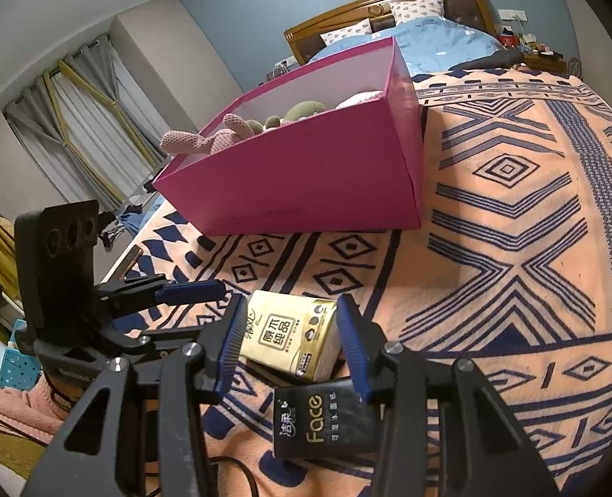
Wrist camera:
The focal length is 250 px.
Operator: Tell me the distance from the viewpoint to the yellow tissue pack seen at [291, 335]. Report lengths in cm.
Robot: 15.2
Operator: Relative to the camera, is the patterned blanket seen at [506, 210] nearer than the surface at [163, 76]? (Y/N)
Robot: Y
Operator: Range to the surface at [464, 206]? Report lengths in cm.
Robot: 17.3
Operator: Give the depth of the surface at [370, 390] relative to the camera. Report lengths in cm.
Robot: 6.8
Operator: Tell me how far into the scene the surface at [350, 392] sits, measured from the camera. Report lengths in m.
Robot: 0.119
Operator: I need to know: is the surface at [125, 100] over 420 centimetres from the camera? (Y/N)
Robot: N
